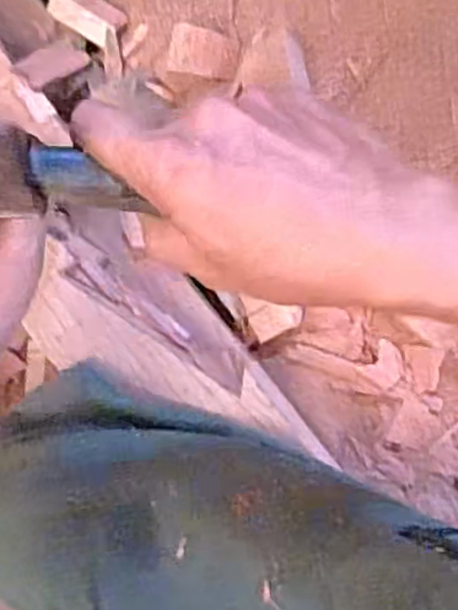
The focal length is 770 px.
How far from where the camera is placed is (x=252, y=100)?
287 mm

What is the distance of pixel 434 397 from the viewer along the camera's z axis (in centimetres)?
58.3

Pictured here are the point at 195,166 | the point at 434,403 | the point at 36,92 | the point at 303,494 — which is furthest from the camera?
the point at 36,92

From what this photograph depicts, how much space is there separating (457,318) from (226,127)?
10.7 cm

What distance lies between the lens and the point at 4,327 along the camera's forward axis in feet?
1.309

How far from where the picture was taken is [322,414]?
60.4cm

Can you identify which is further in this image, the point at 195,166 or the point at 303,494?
the point at 303,494

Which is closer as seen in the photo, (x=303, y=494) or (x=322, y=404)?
(x=303, y=494)

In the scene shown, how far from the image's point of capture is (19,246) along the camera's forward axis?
0.393 metres

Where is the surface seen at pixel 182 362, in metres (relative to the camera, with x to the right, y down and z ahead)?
(-0.032, 0.040, 0.559)

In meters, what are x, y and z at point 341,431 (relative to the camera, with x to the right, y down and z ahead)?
(0.089, 0.098, 0.600)

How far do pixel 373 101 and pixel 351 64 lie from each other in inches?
1.51

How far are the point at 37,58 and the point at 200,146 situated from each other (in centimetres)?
46.0

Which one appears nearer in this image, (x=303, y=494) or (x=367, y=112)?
(x=303, y=494)

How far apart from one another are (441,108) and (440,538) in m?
0.331

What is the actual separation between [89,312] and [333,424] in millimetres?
204

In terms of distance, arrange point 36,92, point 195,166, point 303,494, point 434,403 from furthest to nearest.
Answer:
1. point 36,92
2. point 434,403
3. point 303,494
4. point 195,166

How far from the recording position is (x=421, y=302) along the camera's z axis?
257 millimetres

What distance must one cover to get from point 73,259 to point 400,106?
28.2 cm

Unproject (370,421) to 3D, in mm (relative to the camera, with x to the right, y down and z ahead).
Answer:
(111, 90, 597)

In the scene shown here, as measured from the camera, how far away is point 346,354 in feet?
1.971

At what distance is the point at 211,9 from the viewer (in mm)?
669

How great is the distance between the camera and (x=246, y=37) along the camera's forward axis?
0.649 meters
